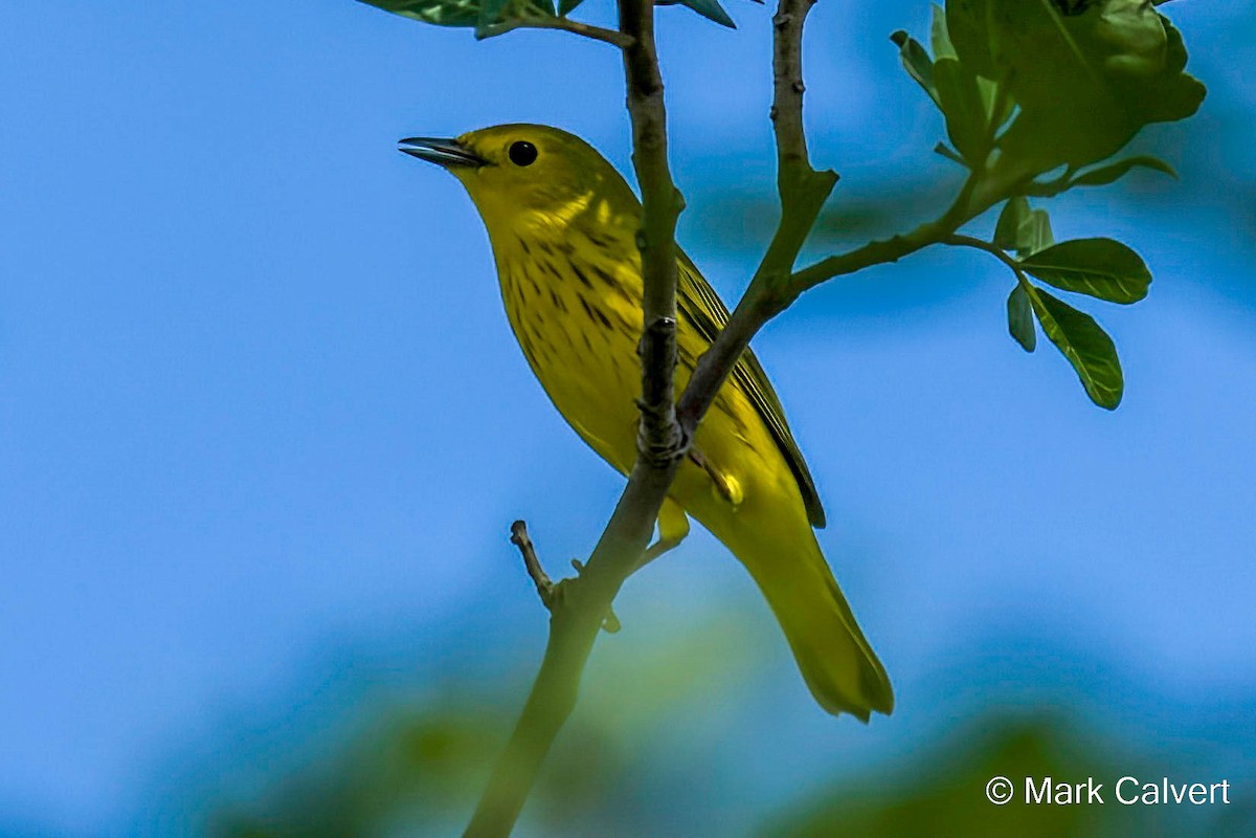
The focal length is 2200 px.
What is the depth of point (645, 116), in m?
0.205
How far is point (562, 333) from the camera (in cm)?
34.7
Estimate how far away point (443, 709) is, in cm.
17.7
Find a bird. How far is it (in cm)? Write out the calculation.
Pixel: (599, 379)
Endpoints: (478, 133), (891, 711)
Size in the image = √((891 − 478)² + (711 − 133)²) = 710 px
Real size ≈ 11.5 cm
Depth = focal length × real size ÷ size in the image = 2200 × 11.5 ÷ 710 = 35.6 cm
